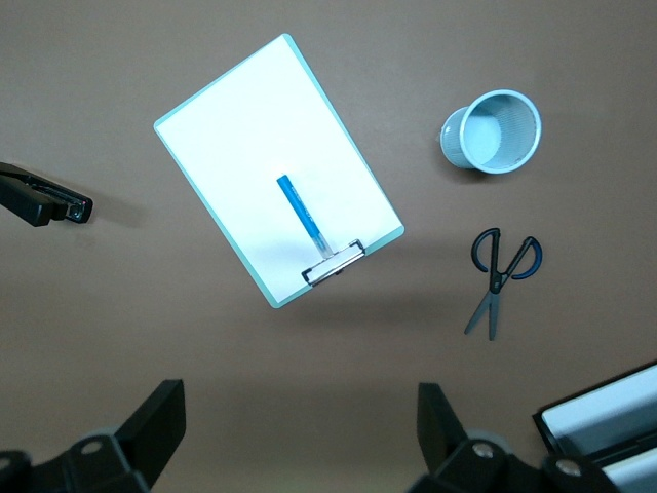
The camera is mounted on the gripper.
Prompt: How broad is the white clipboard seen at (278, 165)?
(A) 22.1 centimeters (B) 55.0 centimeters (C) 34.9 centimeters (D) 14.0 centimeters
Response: (A)

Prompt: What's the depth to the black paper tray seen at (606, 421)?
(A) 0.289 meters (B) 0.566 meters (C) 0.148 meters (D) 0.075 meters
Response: (B)

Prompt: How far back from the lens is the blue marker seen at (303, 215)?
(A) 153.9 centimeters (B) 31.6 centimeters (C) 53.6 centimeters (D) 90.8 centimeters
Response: (C)

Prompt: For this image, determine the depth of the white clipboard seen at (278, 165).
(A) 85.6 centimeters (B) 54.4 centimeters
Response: (B)

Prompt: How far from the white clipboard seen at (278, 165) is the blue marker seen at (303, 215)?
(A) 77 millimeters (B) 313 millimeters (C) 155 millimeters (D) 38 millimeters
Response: (A)

